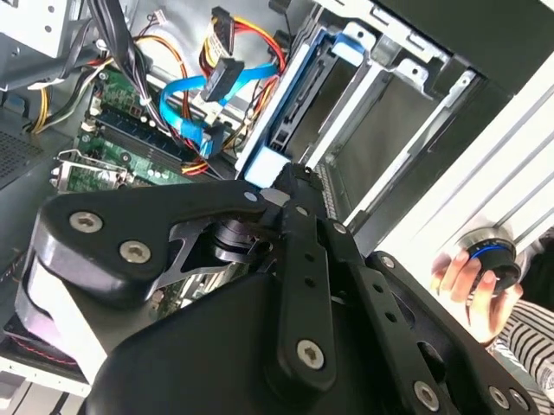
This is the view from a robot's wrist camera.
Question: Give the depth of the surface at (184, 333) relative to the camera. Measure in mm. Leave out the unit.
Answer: 63

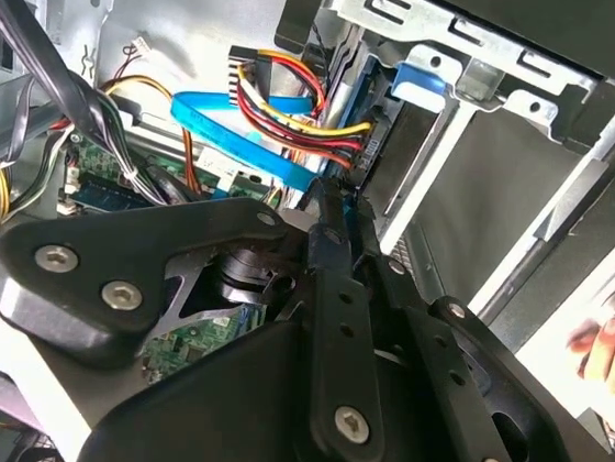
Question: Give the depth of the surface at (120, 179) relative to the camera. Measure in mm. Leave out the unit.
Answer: 308

